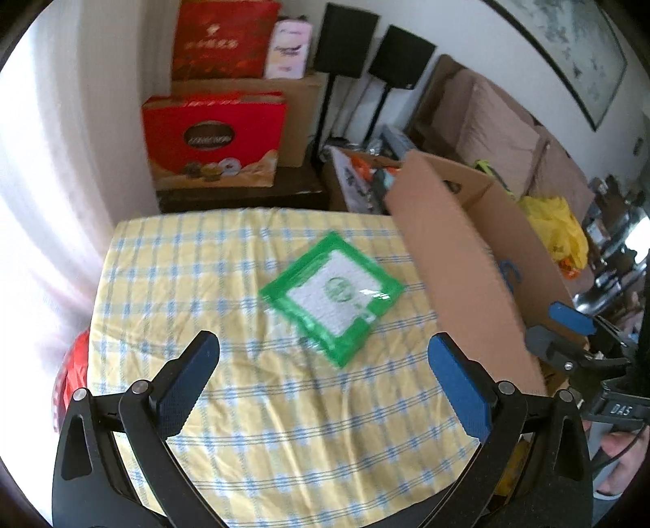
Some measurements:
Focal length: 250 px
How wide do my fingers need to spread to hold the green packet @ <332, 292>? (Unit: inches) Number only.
4.5
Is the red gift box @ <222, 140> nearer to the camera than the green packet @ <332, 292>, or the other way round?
green packet
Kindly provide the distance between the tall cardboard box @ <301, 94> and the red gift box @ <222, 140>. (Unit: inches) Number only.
8.5
